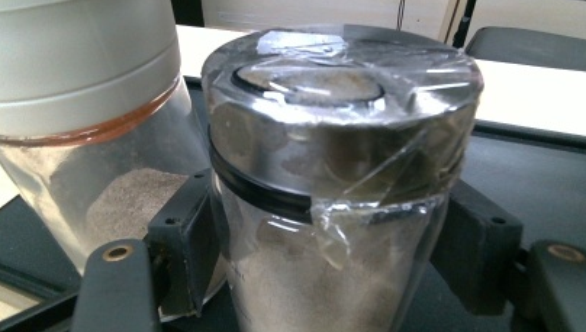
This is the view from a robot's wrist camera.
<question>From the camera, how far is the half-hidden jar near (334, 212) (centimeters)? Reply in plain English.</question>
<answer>From where the picture was taken, the half-hidden jar near (334, 212) is about 5.9 cm away.</answer>
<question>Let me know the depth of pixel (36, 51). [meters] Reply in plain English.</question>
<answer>Pixel (36, 51) is at a depth of 0.090 m.</answer>
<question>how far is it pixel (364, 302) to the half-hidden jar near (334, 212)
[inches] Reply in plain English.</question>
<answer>The half-hidden jar near (334, 212) lies at a distance from pixel (364, 302) of about 1.1 in.</answer>
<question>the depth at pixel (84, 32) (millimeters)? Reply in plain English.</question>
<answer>Pixel (84, 32) has a depth from the camera of 93 mm.</answer>
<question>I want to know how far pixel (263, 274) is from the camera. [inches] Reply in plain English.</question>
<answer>Relative to the camera, pixel (263, 274) sits at a depth of 2.8 in.</answer>
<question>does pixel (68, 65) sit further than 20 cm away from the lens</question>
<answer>No</answer>
